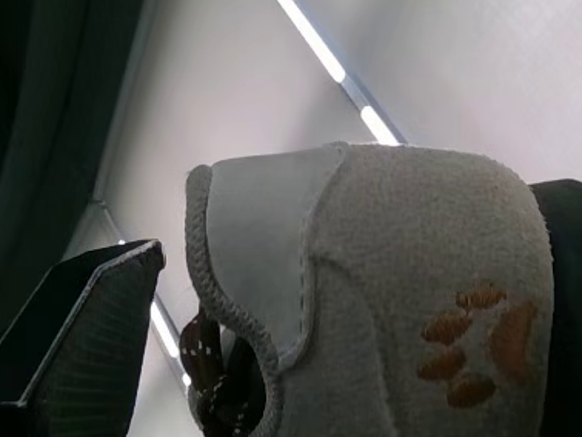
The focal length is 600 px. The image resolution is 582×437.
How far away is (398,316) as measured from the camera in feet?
0.25

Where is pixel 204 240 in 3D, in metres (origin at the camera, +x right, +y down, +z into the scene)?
(-0.013, 0.003, 0.090)

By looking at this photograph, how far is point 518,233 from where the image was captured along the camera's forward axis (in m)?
0.08

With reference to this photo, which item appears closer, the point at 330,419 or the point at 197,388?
the point at 330,419

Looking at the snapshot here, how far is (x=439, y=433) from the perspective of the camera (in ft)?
0.24

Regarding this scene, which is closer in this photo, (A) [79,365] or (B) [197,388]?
(A) [79,365]

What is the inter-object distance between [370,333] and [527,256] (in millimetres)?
23

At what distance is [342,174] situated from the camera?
0.285 feet

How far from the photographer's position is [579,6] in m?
0.85

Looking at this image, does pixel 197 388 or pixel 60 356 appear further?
pixel 197 388

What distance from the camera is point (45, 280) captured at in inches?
3.34

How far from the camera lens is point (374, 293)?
7.6 cm

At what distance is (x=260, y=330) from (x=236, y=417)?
0.095 feet

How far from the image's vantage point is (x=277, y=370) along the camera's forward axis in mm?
81

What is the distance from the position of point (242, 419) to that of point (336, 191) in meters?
0.05

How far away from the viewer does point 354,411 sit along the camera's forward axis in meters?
0.08

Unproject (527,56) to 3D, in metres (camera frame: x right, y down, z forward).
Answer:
(0.365, -0.251, 0.918)

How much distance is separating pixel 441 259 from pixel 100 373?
0.155 ft

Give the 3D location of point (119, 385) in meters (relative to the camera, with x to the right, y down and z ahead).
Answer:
(-0.025, 0.024, 0.088)

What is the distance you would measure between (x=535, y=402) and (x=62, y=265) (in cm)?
6.8

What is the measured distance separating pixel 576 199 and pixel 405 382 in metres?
0.04
